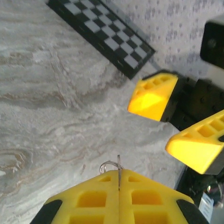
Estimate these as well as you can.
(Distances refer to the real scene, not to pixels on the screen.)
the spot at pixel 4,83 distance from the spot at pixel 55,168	204mm.
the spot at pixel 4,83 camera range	379mm.
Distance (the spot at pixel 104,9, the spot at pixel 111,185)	690mm.
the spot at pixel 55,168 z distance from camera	345mm.
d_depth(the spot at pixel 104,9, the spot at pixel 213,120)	494mm.
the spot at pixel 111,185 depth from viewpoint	73mm.
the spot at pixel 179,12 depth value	621mm.
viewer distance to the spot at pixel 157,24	682mm.
